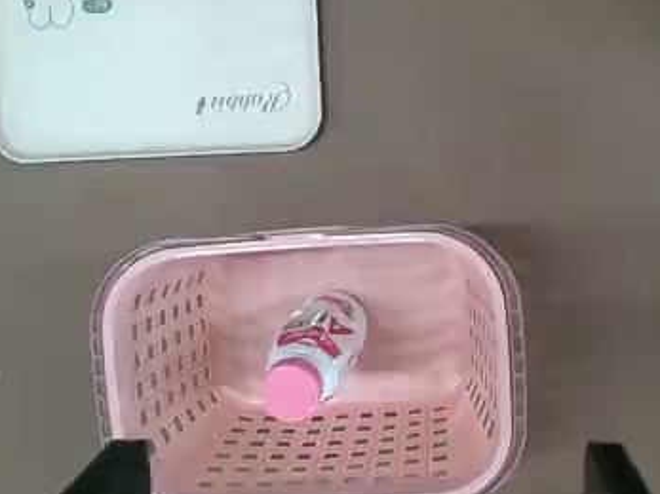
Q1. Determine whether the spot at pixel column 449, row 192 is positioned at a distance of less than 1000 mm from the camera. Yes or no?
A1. Yes

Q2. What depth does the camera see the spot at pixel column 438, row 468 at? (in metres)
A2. Approximately 0.556 m

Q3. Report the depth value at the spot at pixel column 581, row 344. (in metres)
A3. Approximately 0.658 m

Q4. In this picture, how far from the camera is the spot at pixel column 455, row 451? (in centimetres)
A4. Approximately 56.8 cm

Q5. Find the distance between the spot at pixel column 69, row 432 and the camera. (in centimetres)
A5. Approximately 73.4 cm

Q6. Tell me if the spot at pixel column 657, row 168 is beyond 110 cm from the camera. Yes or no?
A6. No

